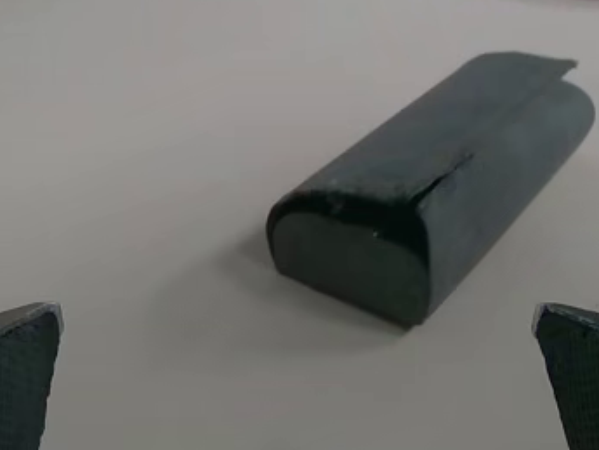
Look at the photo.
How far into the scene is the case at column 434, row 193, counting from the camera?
8.0 in

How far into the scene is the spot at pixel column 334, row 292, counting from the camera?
8.6 in

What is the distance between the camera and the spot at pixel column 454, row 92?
11.0 in

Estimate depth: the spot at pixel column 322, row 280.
8.7 in

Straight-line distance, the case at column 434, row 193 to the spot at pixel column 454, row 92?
3.6 in

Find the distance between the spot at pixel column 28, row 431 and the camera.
3.2 in

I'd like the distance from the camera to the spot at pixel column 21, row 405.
3.2 in

